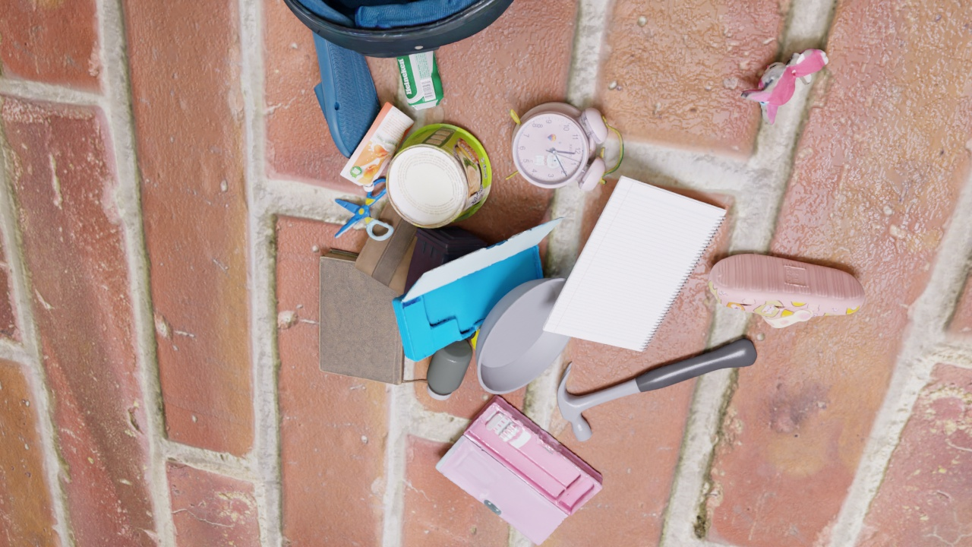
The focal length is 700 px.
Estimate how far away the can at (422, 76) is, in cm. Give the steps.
Endpoints: (414, 54), (427, 108)
Actual span ≈ 7.7 cm
Span in the image = √((427 − 414)² + (108 − 54)²) = 56 px
Depth = focal length × actual span ÷ span in the image = 700 × 7.7 ÷ 56 = 96.2 cm
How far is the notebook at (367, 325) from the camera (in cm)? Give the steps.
Endpoints: (354, 253), (354, 377)
Actual span ≈ 20.2 cm
Span in the image = 377 − 253 = 124 px
Depth = focal length × actual span ÷ span in the image = 700 × 20.2 ÷ 124 = 114.0 cm
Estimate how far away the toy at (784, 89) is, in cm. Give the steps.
Endpoints: (824, 52), (763, 116)
Actual span ≈ 11.1 cm
Span in the image = √((824 − 763)² + (116 − 52)²) = 88 px
Depth = focal length × actual span ÷ span in the image = 700 × 11.1 ÷ 88 = 88.3 cm
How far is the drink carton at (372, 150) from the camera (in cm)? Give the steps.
Endpoints: (401, 111), (354, 183)
Actual span ≈ 12.3 cm
Span in the image = √((401 − 354)² + (183 − 111)²) = 86 px
Depth = focal length × actual span ÷ span in the image = 700 × 12.3 ÷ 86 = 100.1 cm
